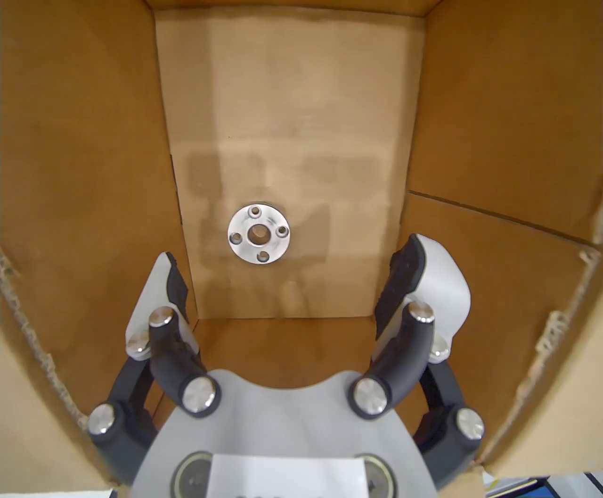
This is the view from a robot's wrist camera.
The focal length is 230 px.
Between the spot at x=485, y=228 and the round flange at pixel x=259, y=235, which is further from where the shot was taken? Answer in JSON. Answer: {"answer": "round flange at pixel x=259, y=235"}
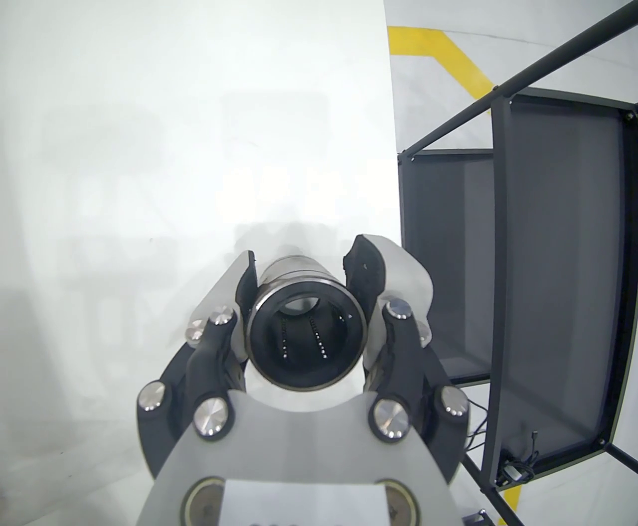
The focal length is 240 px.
Between the spot at x=417, y=408 and the spot at x=323, y=46, which is further from where the shot was taken? Answer in JSON. Answer: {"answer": "spot at x=323, y=46"}
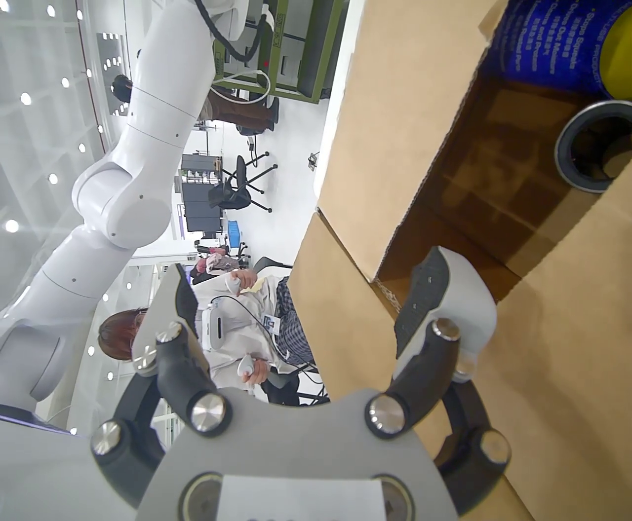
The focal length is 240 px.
Between the spot at x=528, y=170 and the spot at x=426, y=69, which is further from where the shot was taken? Answer in JSON. Answer: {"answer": "spot at x=528, y=170"}
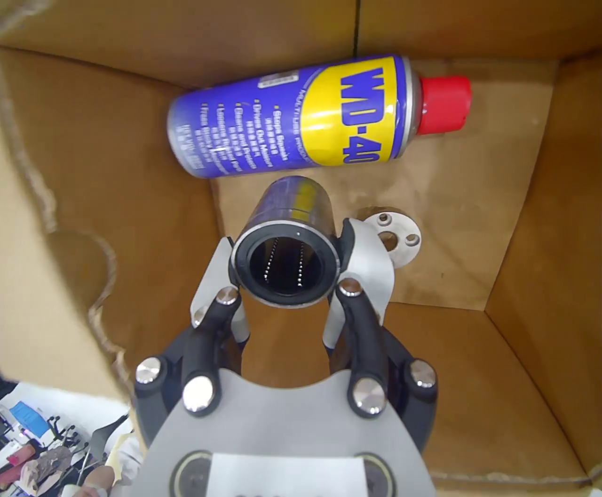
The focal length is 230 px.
Between the round metal flange at pixel x=396, y=239 and the spot at x=282, y=203, which is further from where the shot was taken? Answer in JSON. Answer: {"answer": "round metal flange at pixel x=396, y=239"}
